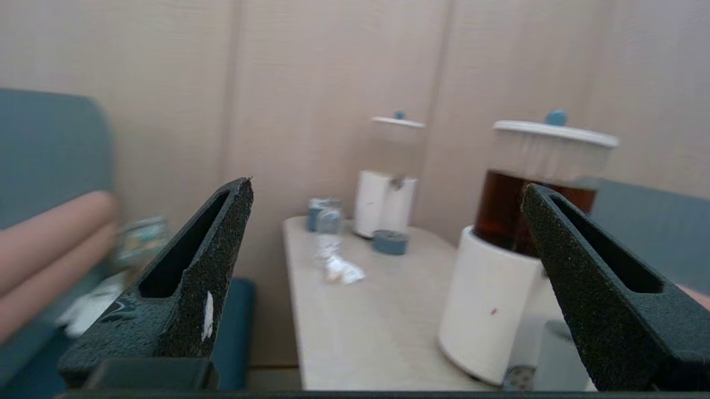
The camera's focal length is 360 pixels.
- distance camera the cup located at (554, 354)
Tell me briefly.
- Around 0.50 metres.
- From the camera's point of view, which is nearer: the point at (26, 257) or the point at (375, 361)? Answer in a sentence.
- The nearer one is the point at (375, 361).
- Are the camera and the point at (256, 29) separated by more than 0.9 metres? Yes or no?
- Yes
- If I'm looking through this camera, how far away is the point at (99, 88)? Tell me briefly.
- Roughly 1.31 metres.
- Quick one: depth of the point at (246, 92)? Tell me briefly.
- Approximately 1.43 metres.
